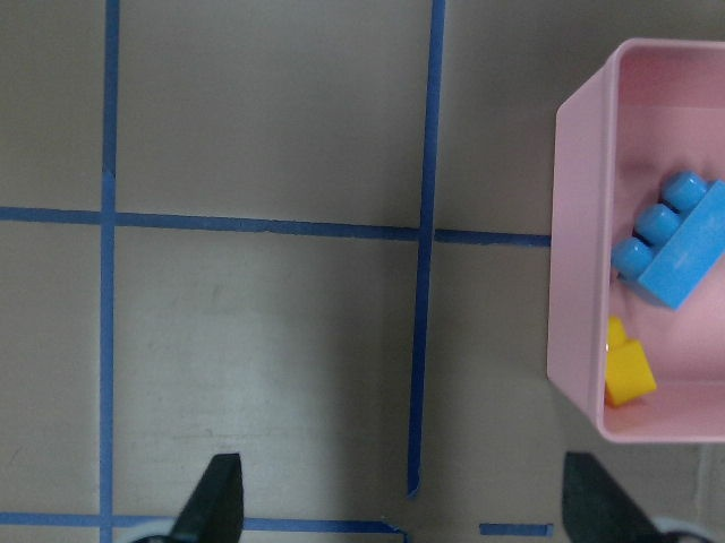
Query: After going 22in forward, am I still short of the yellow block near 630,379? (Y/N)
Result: N
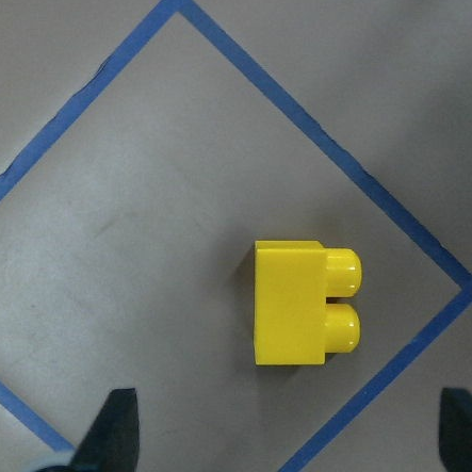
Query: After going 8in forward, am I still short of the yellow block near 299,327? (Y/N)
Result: N
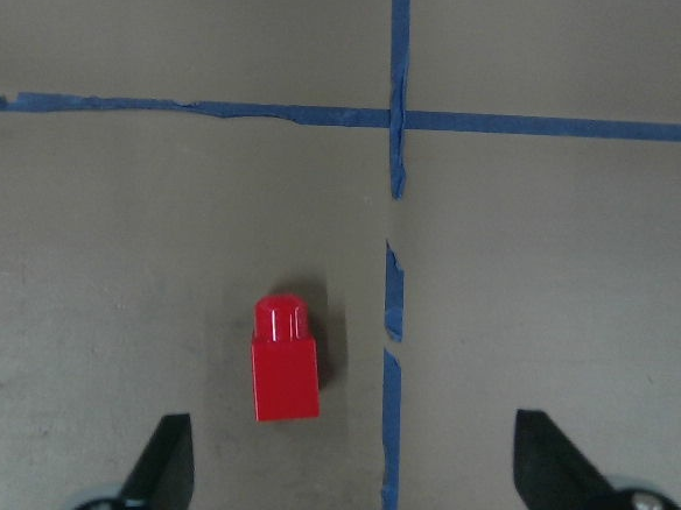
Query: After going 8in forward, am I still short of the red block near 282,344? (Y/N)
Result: N
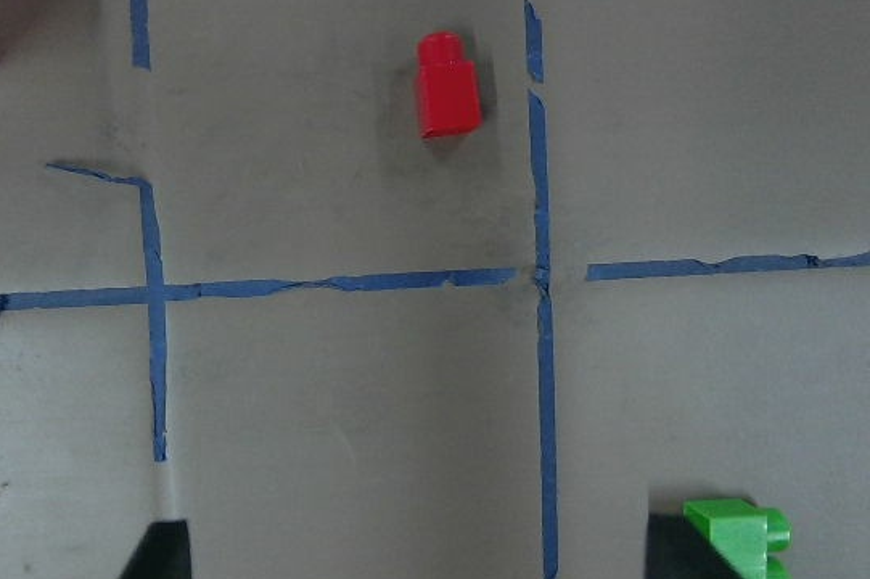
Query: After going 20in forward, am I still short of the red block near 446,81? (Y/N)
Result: N
